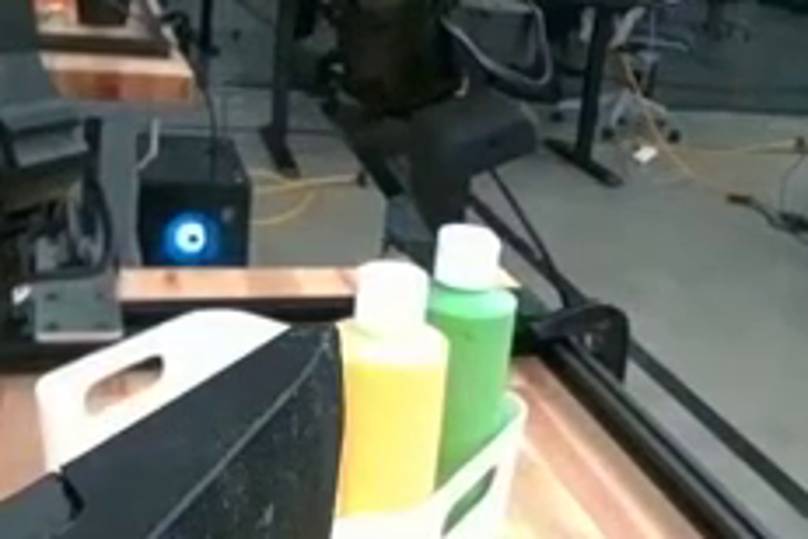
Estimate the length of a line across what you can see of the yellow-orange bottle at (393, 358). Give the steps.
Physical size ≈ 9.5 cm
Endpoints: (390, 510), (395, 265)
Apparent size = √((395 - 390)² + (510 - 265)²) = 245 px
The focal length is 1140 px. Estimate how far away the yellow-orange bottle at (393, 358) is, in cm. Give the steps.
Distance from the camera = focal length · physical size / apparent size = 1140 · 9.5 / 245 = 44.2 cm
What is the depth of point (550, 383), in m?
0.780
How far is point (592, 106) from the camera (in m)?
5.256
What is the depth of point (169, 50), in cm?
181.3
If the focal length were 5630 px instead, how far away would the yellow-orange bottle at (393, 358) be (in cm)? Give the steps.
Distance from the camera = focal length · physical size / apparent size = 5630 · 9.5 / 245 = 218.3 cm
